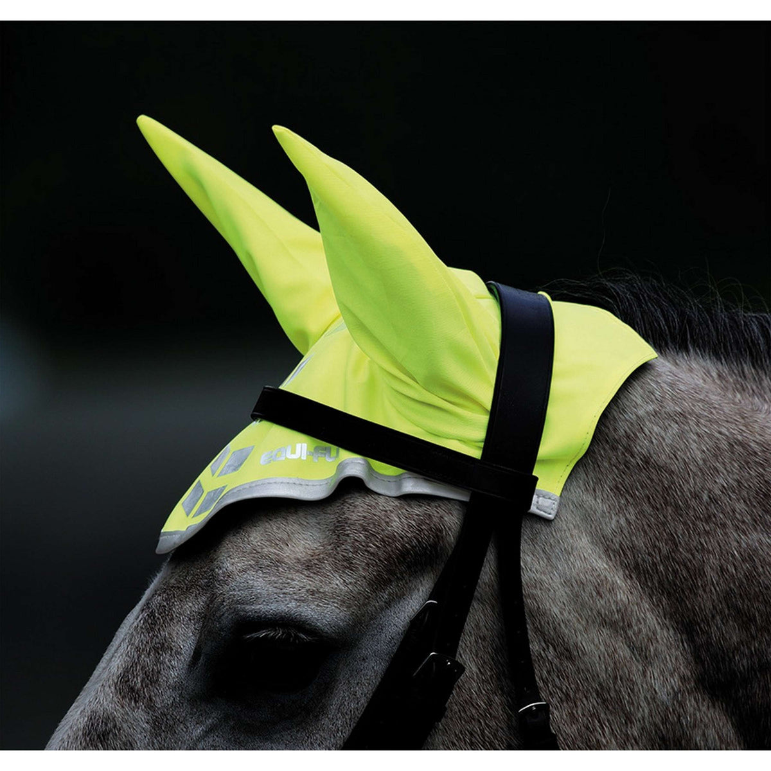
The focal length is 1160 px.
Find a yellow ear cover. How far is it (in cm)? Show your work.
Location: (378, 342)
Endpoints: (139, 122), (586, 442)
Size in pixels = √((586 − 139)² + (442 − 122)²) = 550 px
Actual size ≈ 34.2 cm
Distance = focal length × actual size / size in pixels = 1160 × 34.2 / 550 = 72.1 cm
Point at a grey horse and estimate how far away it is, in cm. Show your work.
Location: (587, 582)
Endpoints: (64, 717), (766, 496)
Size in pixels = √((766 − 64)² + (717 − 496)²) = 736 px
Actual size ≈ 45.5 cm
Distance = focal length × actual size / size in pixels = 1160 × 45.5 / 736 = 71.7 cm
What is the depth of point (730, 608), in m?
0.724
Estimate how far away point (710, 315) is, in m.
0.898
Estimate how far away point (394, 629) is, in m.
0.701
